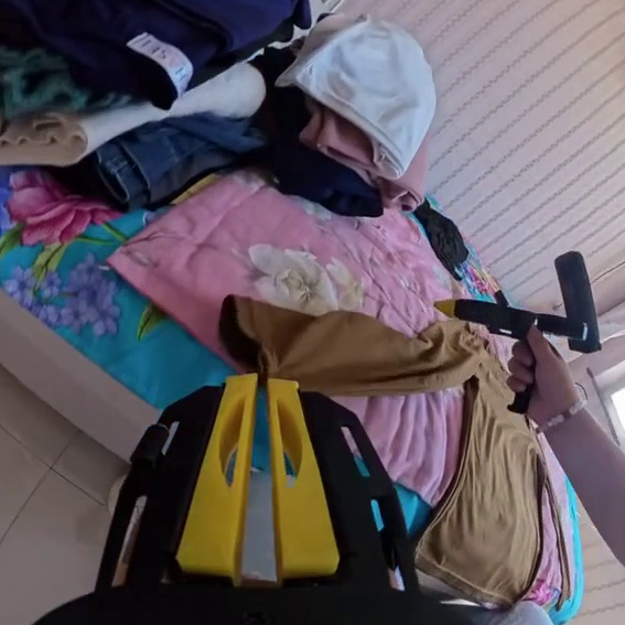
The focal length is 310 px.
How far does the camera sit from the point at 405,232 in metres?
0.754

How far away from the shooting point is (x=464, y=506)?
13.30 inches

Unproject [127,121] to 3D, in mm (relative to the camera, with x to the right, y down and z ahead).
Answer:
(-136, -160, 197)

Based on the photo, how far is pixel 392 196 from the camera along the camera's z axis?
1.650 feet

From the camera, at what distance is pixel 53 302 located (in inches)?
8.92

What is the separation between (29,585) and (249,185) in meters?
0.863

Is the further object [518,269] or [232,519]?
[518,269]

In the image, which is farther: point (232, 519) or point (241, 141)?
point (241, 141)

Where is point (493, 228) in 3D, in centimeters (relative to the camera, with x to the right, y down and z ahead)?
(115.1, -57.0, 181.7)

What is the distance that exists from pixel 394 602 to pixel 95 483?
2.476 ft

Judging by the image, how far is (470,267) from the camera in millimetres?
1293

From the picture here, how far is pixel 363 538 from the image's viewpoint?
0.190 feet

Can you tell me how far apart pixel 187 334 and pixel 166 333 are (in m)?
0.019

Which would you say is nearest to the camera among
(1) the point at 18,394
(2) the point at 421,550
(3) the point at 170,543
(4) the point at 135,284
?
(3) the point at 170,543

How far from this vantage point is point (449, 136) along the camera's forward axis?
1605 millimetres

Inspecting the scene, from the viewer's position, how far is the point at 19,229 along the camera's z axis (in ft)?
0.707

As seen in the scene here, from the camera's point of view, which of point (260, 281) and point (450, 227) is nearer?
point (260, 281)

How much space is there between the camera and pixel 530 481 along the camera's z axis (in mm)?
514

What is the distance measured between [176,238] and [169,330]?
90 millimetres

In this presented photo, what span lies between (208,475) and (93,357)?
0.793 ft

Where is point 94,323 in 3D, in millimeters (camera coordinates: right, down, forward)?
(-195, 2, 237)

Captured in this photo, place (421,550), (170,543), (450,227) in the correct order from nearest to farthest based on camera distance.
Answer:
(170,543) → (421,550) → (450,227)

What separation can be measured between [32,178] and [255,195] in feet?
0.881
